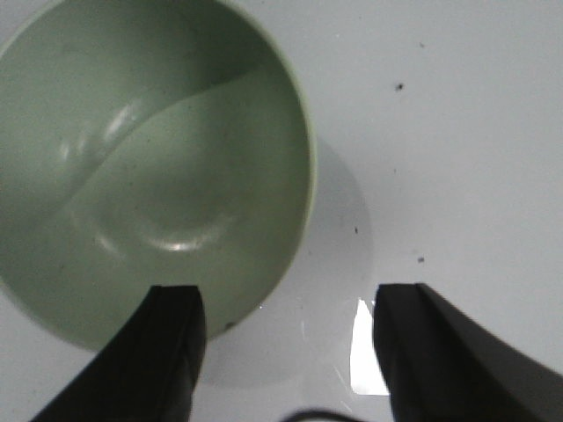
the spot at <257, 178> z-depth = 0.208 m
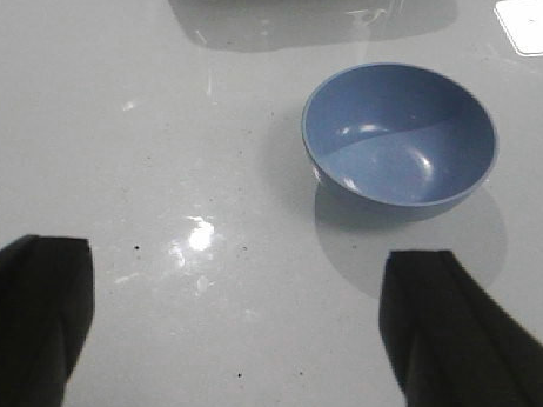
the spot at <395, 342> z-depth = 0.104 m
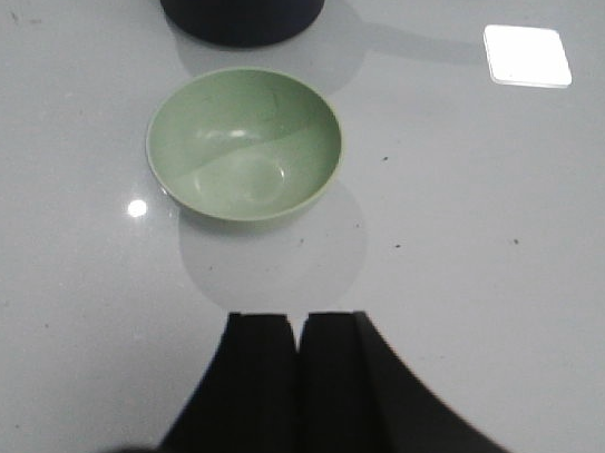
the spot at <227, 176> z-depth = 0.432 m
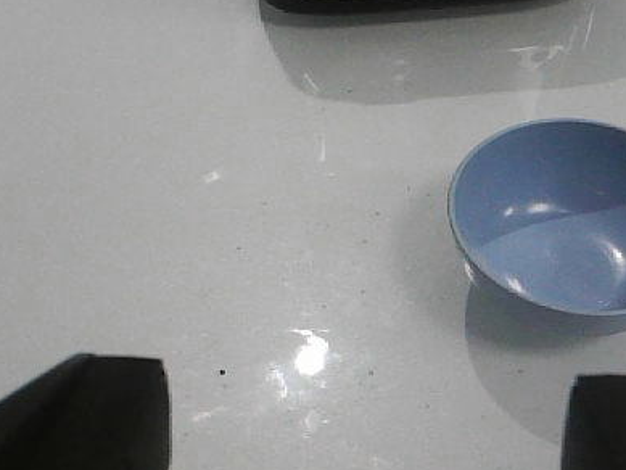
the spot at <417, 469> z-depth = 0.372 m
